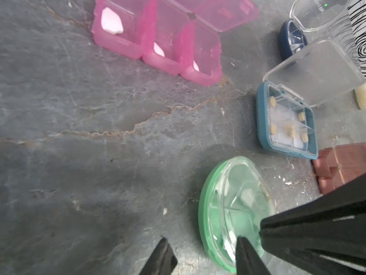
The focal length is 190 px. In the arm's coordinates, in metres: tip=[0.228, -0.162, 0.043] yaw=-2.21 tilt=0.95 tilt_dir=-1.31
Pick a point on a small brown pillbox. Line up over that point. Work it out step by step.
Small brown pillbox: at (342, 165)
Going straight down, the gripper lands at: (164, 229)
Gap right in the image ≈ 0.265 m
Gap up in the image ≈ 0.047 m
Image right, in the arm's axes = (cos(yaw), sin(yaw)) = (cos(-2.21), sin(-2.21)) = (-0.597, -0.803)
Image up, in the arm's axes = (-sin(yaw), cos(yaw)) = (0.803, -0.597)
Move = gap right · image right + gap up · image up = 0.265 · (-0.597, -0.803) + 0.047 · (0.803, -0.597) = (-0.120, -0.241) m
New position = tip + move = (0.228, -0.162) + (-0.120, -0.241) = (0.108, -0.403) m
Distance to move = √((-0.120)² + (-0.241)²) = 0.269 m
Lined up before moving (within 0.02 m)? 0.269 ≥ 0.02, so no
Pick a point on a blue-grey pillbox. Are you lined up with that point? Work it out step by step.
Blue-grey pillbox: at (287, 125)
Going straight down, the gripper lands at: (164, 229)
Gap right in the image ≈ 0.158 m
Gap up in the image ≈ 0.088 m
Image right, in the arm's axes = (cos(yaw), sin(yaw)) = (cos(-2.21), sin(-2.21)) = (-0.597, -0.803)
Image up, in the arm's axes = (-sin(yaw), cos(yaw)) = (0.803, -0.597)
Move = gap right · image right + gap up · image up = 0.158 · (-0.597, -0.803) + 0.088 · (0.803, -0.597) = (-0.024, -0.179) m
New position = tip + move = (0.228, -0.162) + (-0.024, -0.179) = (0.204, -0.341) m
Distance to move = √((-0.024)² + (-0.179)²) = 0.181 m
Lined up (within 0.02 m)? 0.181 ≥ 0.02, so no
